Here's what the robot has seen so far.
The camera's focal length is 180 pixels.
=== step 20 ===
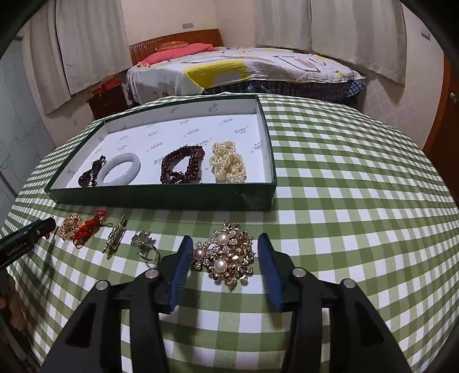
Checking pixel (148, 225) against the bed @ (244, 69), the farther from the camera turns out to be the bed @ (244, 69).
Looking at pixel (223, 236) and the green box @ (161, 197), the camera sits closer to pixel (223, 236).
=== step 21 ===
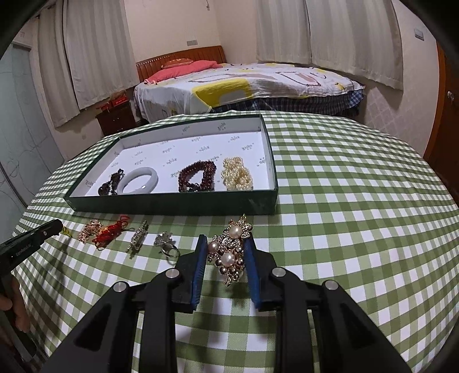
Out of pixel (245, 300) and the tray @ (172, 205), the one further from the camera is the tray @ (172, 205).
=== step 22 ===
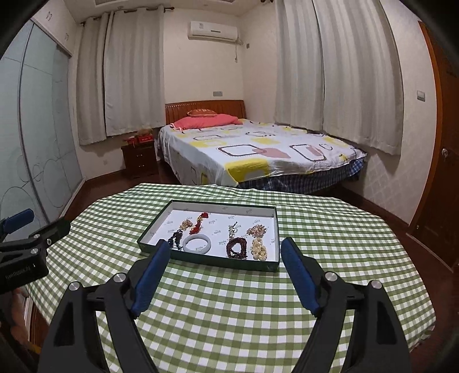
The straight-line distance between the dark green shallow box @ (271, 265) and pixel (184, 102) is 277 centimeters.
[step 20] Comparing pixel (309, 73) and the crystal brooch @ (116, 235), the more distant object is pixel (309, 73).
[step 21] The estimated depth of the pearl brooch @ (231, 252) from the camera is 12 centimeters.
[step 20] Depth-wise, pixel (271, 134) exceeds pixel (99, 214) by 9 centimeters.
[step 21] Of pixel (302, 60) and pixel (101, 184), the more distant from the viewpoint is pixel (302, 60).
